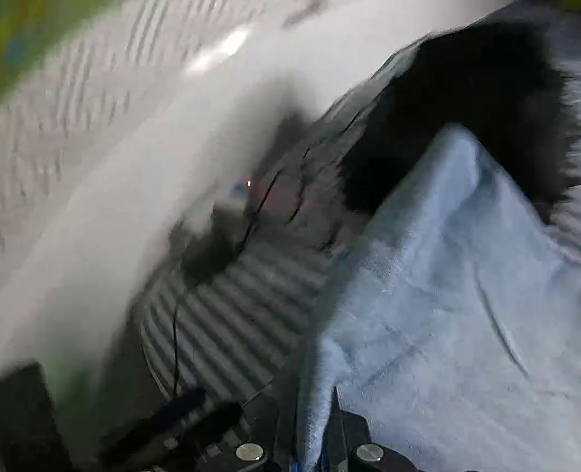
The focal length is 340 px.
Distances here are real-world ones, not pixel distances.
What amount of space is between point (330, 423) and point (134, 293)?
48.4cm

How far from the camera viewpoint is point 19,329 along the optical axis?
0.36m

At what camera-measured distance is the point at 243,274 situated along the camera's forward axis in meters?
0.40

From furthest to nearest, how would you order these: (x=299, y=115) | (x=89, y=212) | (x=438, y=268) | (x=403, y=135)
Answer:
(x=299, y=115) > (x=89, y=212) > (x=403, y=135) > (x=438, y=268)

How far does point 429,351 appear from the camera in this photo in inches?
4.96

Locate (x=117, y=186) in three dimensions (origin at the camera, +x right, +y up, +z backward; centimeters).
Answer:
(-24.4, 7.8, -42.8)

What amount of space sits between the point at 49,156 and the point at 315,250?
0.37 meters

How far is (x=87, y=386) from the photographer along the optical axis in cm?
45.0

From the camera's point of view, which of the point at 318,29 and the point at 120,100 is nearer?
the point at 120,100

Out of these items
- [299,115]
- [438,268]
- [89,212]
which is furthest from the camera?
[299,115]

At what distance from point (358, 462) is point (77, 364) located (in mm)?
544

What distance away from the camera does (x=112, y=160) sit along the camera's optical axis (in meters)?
0.41

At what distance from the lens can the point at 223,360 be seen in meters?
0.34

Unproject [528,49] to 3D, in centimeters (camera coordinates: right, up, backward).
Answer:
(24.1, 21.1, -24.4)

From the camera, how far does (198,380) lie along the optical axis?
0.34 metres

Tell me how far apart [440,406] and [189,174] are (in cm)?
45.9

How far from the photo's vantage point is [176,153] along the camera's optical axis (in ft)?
1.51

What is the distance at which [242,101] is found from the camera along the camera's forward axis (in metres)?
0.49

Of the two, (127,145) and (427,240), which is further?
(127,145)

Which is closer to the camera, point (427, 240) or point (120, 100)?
point (427, 240)

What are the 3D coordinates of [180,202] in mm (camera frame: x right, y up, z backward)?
(-167, 54, -490)

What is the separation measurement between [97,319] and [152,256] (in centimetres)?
13.7

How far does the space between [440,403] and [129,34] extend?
1.608ft
